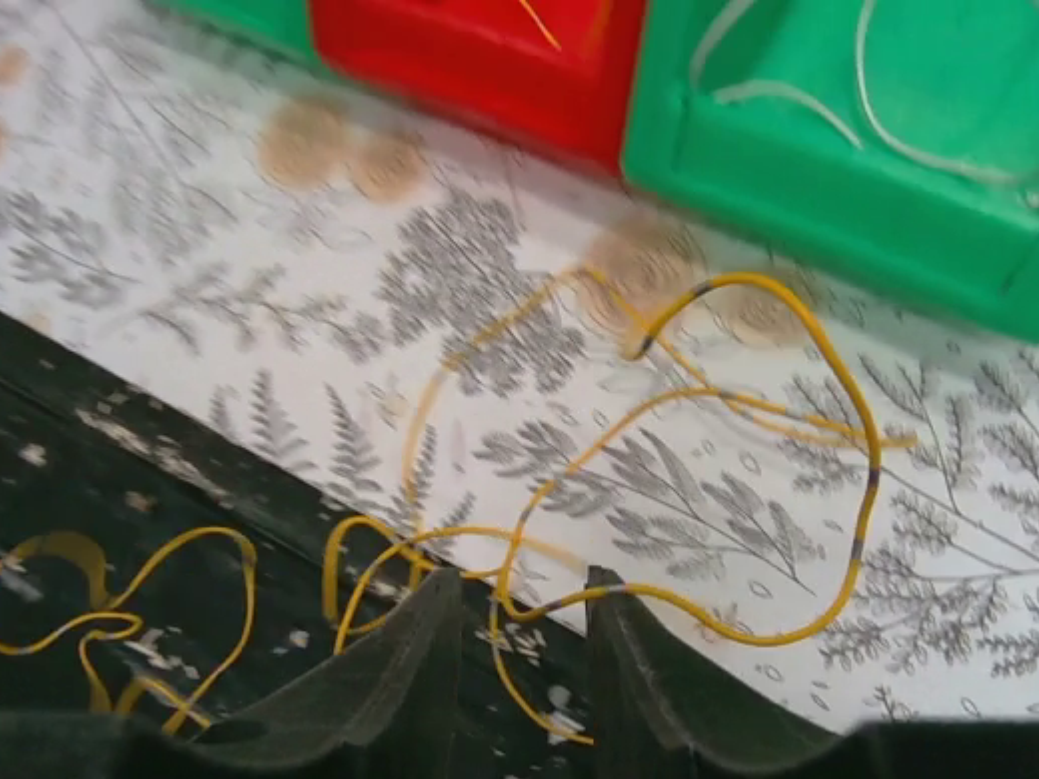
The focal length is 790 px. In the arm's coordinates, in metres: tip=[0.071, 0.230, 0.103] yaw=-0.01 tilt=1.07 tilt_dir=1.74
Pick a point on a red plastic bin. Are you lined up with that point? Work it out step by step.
Red plastic bin: pixel (470, 58)
Going straight down, the gripper lands at: (623, 603)
Offset right in the image ~ -0.036 m
Offset up in the image ~ 0.160 m
Image right, in the arm's axes = (cos(yaw), sin(yaw)) = (cos(-0.01), sin(-0.01)) = (1.000, -0.010)
Image up, in the arm's axes = (-sin(yaw), cos(yaw)) = (0.010, 1.000)
Move = offset right * image right + offset up * image up = -0.036 * (1.000, -0.010) + 0.160 * (0.010, 1.000) = (-0.034, 0.160) m
Goal = tip + move = (0.071, 0.230) + (-0.034, 0.160) = (0.037, 0.390) m
Distance to move = sqrt((-0.034)**2 + 0.160**2) = 0.164 m
Lined up (within 0.02 m)? 0.164 >= 0.02, so no
